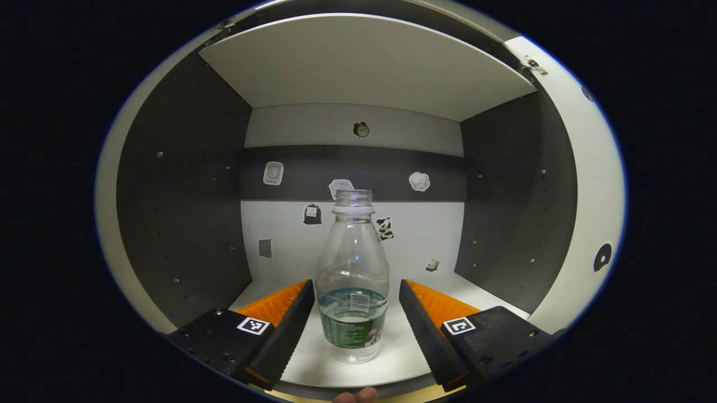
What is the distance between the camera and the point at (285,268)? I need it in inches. It's 12.5in away.
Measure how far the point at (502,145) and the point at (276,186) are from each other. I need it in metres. They're about 0.440m apart.
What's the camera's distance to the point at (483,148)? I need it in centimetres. Roughly 29.8cm from the viewpoint.
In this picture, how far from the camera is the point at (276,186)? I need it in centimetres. It's 30.2cm away.
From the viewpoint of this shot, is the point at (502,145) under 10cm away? No.
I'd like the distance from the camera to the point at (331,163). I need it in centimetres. Roughly 31.7cm.
